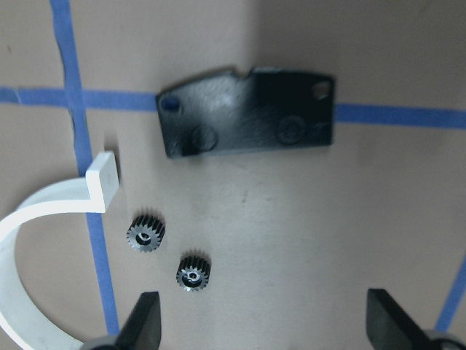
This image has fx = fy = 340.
Operator here: in the gripper camera, should I jog up or down to aim at the gear at <146, 231>?
Answer:
up
remaining gripper advance to the gear at <146, 231> in millimeters? Roughly is fine.
Answer:
73 millimetres
How far do I need to slide sideways to line up with the gear at <146, 231> in millimeters? Roughly is fine.
Answer:
73 millimetres left
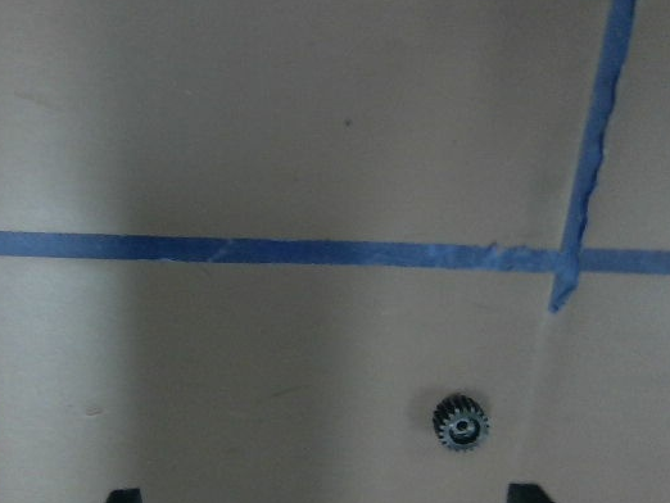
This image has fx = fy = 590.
remaining gripper advance to the gear at <460, 418> in millimeters? Roughly is fine.
Answer:
89 millimetres
How far do I need to slide sideways to line up with the gear at <460, 418> in millimeters? Roughly is fine.
Answer:
66 millimetres right
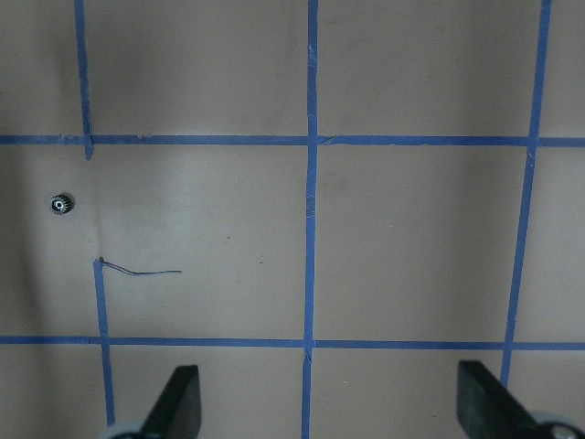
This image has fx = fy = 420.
remaining gripper advance to the small dark bearing gear at <61, 203> in millimeters? Roughly is fine.
Answer:
320 millimetres
How far do I need to slide sideways to line up with the small dark bearing gear at <61, 203> in millimeters? Roughly is fine.
Answer:
274 millimetres left
